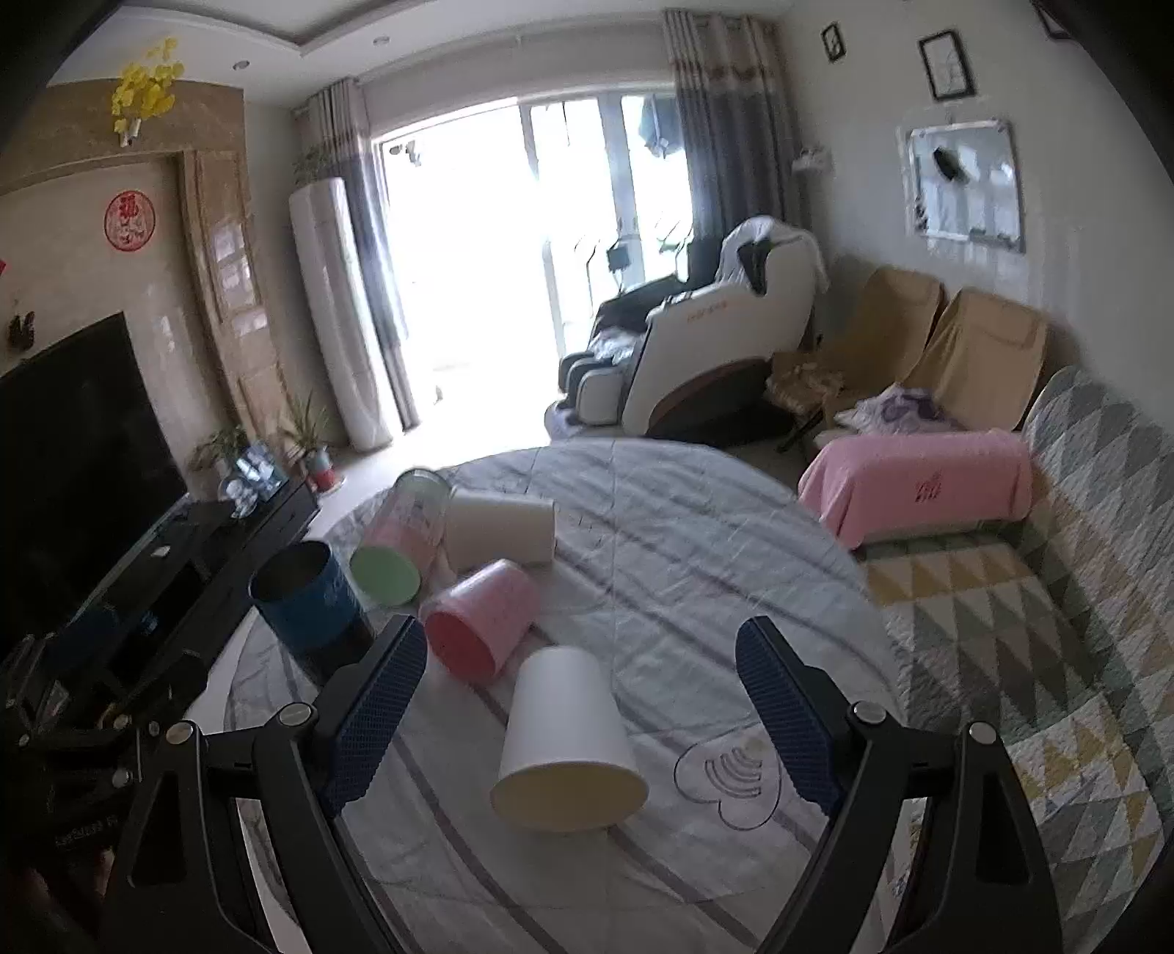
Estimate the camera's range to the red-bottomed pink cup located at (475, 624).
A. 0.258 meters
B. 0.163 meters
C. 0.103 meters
A
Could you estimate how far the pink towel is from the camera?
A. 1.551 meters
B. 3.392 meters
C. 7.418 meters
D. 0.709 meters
D
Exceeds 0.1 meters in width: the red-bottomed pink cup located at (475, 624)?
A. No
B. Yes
A
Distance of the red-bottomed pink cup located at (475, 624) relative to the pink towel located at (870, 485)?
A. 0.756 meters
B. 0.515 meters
A
